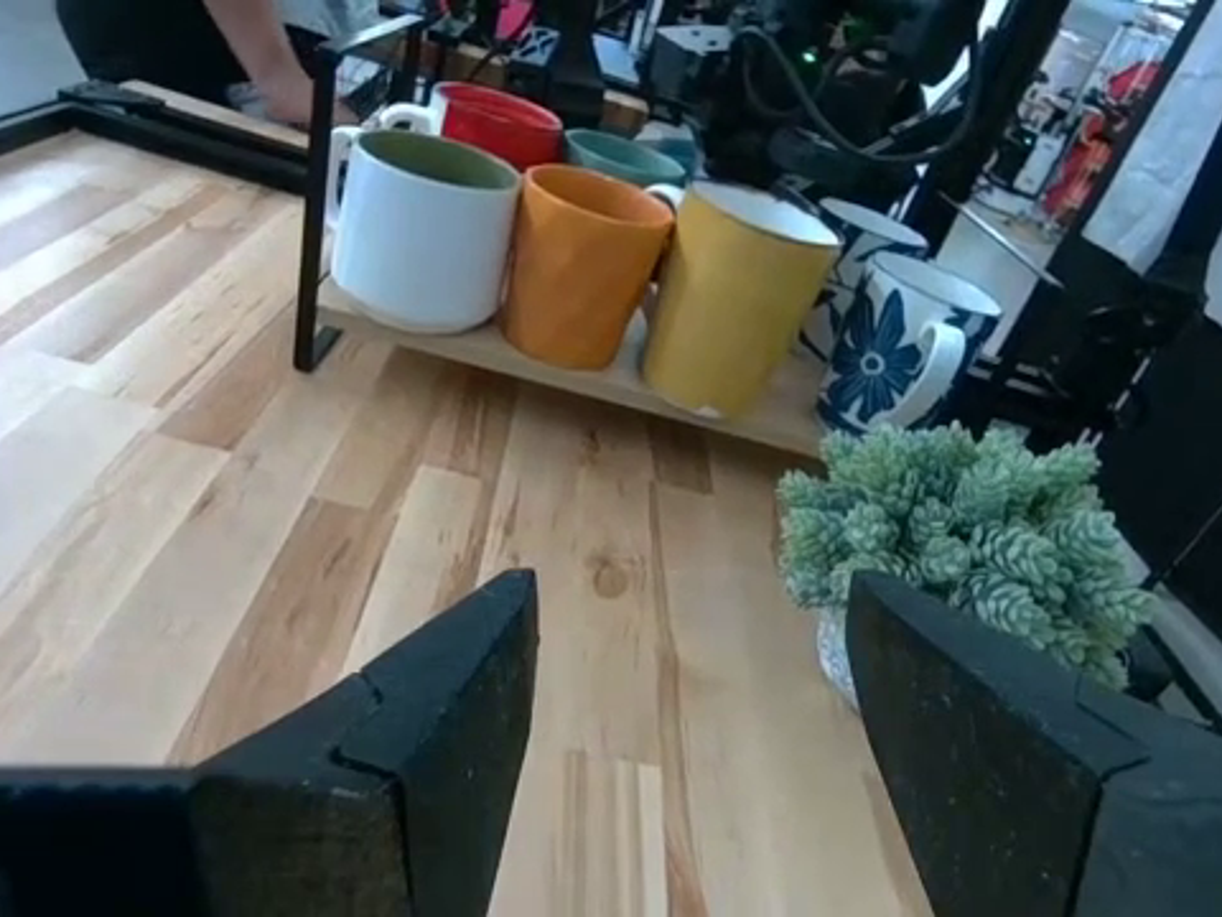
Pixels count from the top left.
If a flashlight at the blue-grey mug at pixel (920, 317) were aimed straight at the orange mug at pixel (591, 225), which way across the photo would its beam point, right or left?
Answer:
left
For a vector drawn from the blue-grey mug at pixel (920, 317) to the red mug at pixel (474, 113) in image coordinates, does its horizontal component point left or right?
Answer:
left
